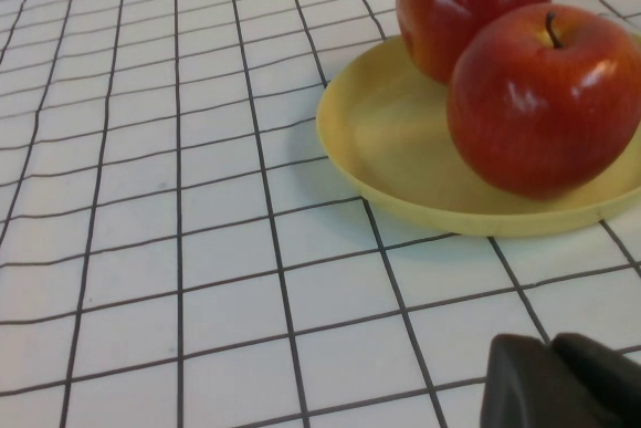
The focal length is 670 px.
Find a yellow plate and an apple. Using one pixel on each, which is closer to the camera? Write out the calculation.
Yellow plate: at (381, 118), depth ≈ 37.7 cm
Apple: at (544, 98), depth ≈ 25.8 cm
Depths: 25.8 < 37.7
Closer: apple
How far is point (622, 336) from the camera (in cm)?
25.0
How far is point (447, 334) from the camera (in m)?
0.265
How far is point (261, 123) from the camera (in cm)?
40.4
